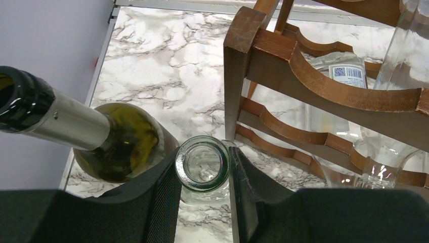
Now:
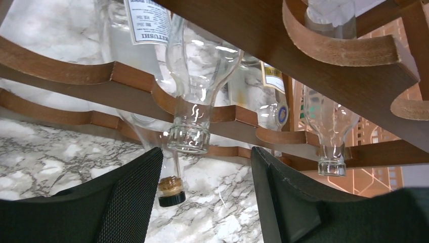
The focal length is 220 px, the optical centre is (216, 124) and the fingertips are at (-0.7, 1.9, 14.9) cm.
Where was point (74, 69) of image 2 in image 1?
[301, 133]
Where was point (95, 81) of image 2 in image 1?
[314, 143]
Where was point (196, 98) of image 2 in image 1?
[384, 162]
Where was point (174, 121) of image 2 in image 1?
[363, 175]
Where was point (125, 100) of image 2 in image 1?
[327, 154]
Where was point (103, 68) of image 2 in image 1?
[320, 135]
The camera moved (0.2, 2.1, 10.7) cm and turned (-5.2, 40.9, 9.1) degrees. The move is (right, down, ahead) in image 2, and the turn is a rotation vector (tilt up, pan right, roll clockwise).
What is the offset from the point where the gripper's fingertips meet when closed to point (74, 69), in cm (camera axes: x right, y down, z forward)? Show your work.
Same point in image 1: (301, 133)
Lens distortion: small
With the camera's turn undone = (301, 133) rotated by (5.2, -40.9, -9.1) degrees = (136, 112)
Disparity in x = 136 - 74 = 62 px
Pixels from centre = 136 - 216 = -80 px
Depth = (focal length × move right - pixels from centre × move ahead) / disparity = (220 × 0.2 - (-80) × 10.7) / 62 = (44 - (-856)) / 62 = 900 / 62 = 14.5 cm
Right of the camera = (x - centre x) × depth / focal length = (74 - 216) × 14.5 / 220 = -9.4 cm
Down from the camera = (y - centre y) × depth / focal length = (69 - 124) × 14.5 / 220 = -3.6 cm
Offset = (right, down, depth) - fingertips = (-9.4, -3.6, 14.5) - (-0.7, 1.9, 14.9) = (-8.7, -5.5, -0.4) cm
Would closing now pinch that exact spot? no
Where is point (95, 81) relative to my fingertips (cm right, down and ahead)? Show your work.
Same point in image 1: (314, 143)
Lens distortion: small
With the camera's turn undone = (314, 143) rotated by (5.2, -40.9, -9.1) degrees = (150, 119)
Disparity in x = 150 - 95 = 55 px
Pixels from centre = 150 - 216 = -66 px
Depth = (focal length × move right - pixels from centre × move ahead) / disparity = (220 × 0.2 - (-66) × 10.7) / 55 = (44 - (-706.2)) / 55 = 750.2 / 55 = 13.6 cm
Right of the camera = (x - centre x) × depth / focal length = (95 - 216) × 13.6 / 220 = -7.5 cm
Down from the camera = (y - centre y) × depth / focal length = (81 - 124) × 13.6 / 220 = -2.7 cm
Offset = (right, down, depth) - fingertips = (-7.5, -2.7, 13.6) - (-0.7, 1.9, 14.9) = (-6.8, -4.6, -1.3) cm
Would closing now pinch that exact spot? no
